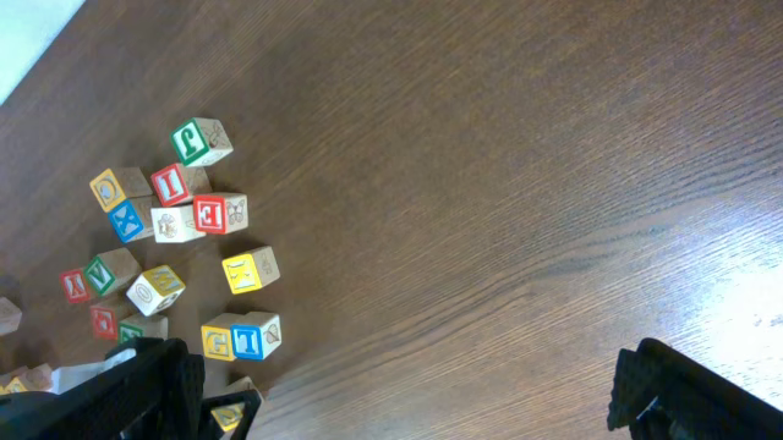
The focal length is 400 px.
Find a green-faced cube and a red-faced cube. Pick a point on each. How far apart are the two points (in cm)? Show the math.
Green-faced cube: at (200, 139), depth ~ 31.4 cm
Red-faced cube: at (218, 207), depth ~ 32.1 cm
Gap across the image ~ 5.5 cm
Depth gap = 32.1 - 31.4 = 0.7 cm
Straight-line distance = sqrt(gap across the image**2 + depth gap**2) = sqrt(5.5**2 + 0.7**2) = 5.5 cm
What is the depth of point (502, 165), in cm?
28.7
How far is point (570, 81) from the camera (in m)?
0.27
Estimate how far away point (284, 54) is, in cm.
31.7
